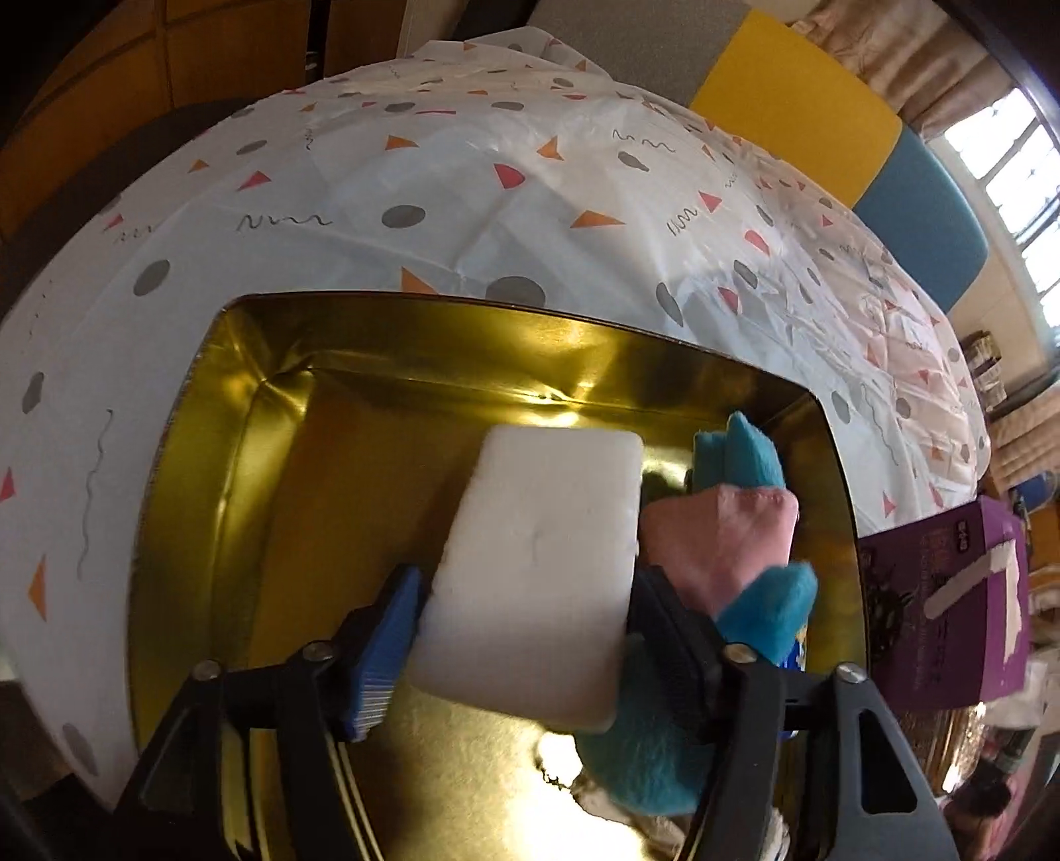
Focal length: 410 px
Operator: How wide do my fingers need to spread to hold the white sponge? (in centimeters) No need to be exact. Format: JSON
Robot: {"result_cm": 5}
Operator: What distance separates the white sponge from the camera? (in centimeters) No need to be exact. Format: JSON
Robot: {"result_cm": 10}
